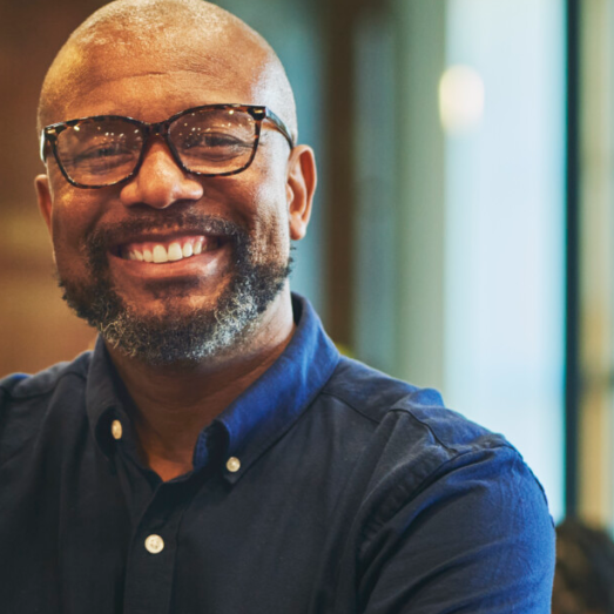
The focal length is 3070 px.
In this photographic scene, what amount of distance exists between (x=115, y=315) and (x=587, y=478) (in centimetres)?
536

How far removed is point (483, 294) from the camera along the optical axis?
348 inches

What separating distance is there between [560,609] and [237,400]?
1.78 metres

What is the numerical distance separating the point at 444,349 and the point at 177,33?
6.31m

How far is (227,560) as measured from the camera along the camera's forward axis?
2.55m

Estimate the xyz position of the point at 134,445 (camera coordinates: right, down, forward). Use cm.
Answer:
(-15, 12, 272)

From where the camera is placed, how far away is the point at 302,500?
2.59 meters

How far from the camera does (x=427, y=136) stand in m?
8.98

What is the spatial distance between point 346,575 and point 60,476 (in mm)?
352

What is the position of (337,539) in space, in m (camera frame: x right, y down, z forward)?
(0.03, 0.19, 2.53)

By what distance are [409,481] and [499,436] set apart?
4.3 inches

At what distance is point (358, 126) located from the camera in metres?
9.11

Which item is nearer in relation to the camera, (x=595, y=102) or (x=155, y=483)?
(x=155, y=483)

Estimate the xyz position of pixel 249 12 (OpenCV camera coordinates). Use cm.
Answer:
(-17, -87, 914)

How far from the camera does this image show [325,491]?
258 centimetres

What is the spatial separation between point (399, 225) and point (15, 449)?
20.7 ft

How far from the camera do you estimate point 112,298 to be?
262 centimetres

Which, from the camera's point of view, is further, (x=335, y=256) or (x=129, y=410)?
(x=335, y=256)

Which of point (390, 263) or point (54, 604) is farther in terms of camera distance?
point (390, 263)

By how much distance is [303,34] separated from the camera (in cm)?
916

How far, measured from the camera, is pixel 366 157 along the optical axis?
359 inches
